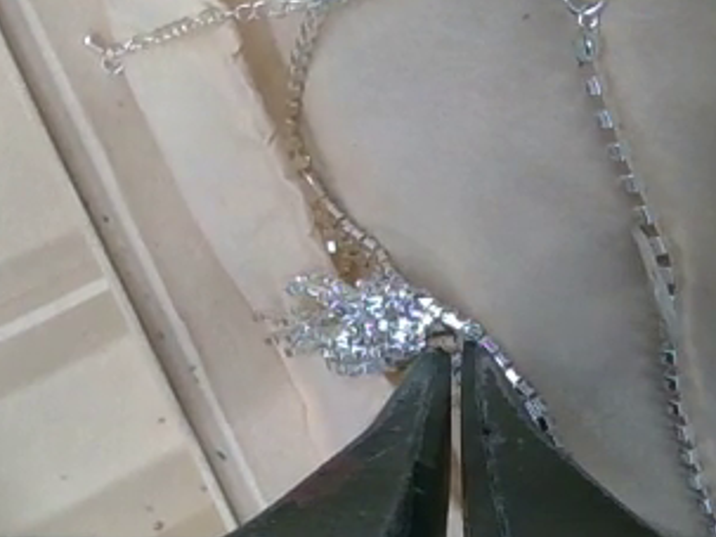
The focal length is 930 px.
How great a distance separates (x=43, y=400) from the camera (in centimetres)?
25.1

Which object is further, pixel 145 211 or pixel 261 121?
pixel 145 211

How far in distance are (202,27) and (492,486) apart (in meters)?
0.099

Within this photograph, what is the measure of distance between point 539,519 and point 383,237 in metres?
0.080

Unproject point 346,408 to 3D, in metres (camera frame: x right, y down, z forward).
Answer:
(-0.002, 0.029, 0.193)

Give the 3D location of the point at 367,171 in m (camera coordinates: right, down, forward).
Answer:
(0.002, -0.016, 0.150)

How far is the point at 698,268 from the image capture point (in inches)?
4.10

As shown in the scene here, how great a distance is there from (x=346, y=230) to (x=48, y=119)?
7.4 cm

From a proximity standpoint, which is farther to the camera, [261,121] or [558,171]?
[261,121]

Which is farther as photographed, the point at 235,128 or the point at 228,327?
the point at 228,327

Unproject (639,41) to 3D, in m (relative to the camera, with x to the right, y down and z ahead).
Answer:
(0.030, -0.024, 0.096)

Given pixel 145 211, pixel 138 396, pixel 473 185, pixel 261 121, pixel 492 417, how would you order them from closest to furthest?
1. pixel 492 417
2. pixel 473 185
3. pixel 261 121
4. pixel 145 211
5. pixel 138 396

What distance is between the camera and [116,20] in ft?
0.588

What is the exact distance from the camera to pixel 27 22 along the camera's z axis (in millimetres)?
190

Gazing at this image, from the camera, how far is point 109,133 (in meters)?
0.197

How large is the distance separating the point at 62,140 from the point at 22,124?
51 mm

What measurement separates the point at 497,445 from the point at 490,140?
4.3 centimetres

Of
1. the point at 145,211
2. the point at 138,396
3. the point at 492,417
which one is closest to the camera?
the point at 492,417

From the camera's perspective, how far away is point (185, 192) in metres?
0.192

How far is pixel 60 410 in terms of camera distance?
0.252 metres

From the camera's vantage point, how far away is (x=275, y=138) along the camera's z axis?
161 millimetres

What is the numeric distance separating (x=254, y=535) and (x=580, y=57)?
62 mm

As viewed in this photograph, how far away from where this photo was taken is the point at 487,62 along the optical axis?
0.116 m
